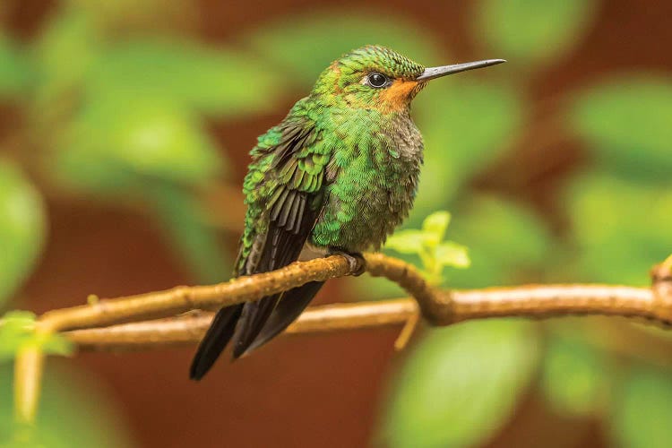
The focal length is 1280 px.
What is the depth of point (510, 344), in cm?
45.6
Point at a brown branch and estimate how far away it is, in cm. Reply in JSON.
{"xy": [203, 320], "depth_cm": 30.9}
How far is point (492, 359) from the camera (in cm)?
45.1
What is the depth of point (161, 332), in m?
0.30
